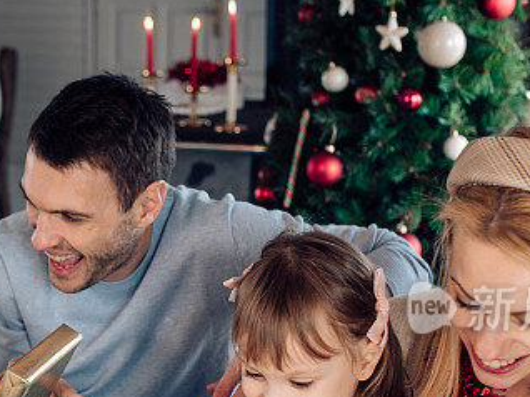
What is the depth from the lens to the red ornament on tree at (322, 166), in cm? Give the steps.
Edges: (305, 169), (343, 169)
Real size parallel to the image plane: about 10.8 cm
Size in pixels = 343 - 305 = 38 px
Focal length: about 1060 px
Distance = focal length * real size / size in pixels = 1060 * 10.8 / 38 = 301.3 cm
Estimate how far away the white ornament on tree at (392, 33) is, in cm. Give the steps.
Edges: (393, 9), (393, 51)
Real size parallel to the image plane: about 11.3 cm
Size in pixels = 51 - 9 = 42 px
Distance = focal length * real size / size in pixels = 1060 * 11.3 / 42 = 285.2 cm
